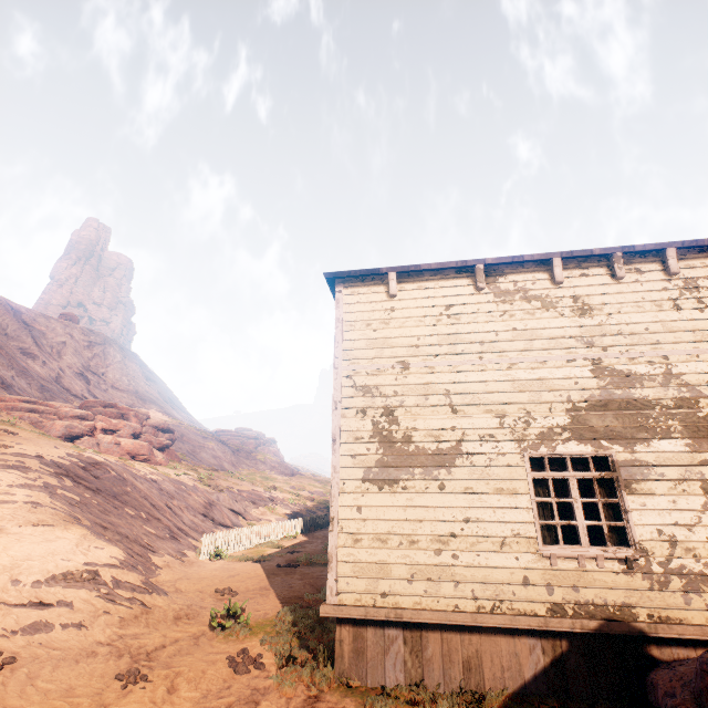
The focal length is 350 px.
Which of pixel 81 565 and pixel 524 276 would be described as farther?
pixel 81 565

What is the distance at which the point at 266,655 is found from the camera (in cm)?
630

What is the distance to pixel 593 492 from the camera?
1412 centimetres

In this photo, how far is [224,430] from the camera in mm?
65500

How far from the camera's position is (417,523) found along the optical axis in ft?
19.4

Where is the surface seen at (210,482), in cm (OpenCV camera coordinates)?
(-1094, 984, 2703)

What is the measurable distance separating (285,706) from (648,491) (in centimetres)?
618

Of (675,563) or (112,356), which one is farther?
(112,356)

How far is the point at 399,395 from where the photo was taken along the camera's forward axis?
22.0 ft

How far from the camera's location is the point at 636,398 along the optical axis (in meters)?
6.04

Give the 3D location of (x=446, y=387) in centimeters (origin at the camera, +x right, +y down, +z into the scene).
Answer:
(173, 63, 664)

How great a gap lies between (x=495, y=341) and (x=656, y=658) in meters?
5.09

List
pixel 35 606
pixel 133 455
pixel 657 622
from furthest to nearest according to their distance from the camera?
1. pixel 133 455
2. pixel 35 606
3. pixel 657 622

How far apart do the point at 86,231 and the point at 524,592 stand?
333ft

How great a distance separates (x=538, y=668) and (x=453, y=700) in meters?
1.38

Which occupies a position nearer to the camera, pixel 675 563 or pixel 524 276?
pixel 675 563

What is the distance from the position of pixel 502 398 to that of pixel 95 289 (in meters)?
94.7

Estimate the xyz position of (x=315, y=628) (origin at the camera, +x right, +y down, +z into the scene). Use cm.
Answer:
(-78, 565, 727)

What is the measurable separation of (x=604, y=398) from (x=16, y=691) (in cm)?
972

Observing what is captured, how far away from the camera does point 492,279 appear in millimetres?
7281

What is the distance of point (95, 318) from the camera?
76.4 m

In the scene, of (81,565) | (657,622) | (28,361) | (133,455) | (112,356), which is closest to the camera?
(657,622)

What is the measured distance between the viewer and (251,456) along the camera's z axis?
57.4 meters
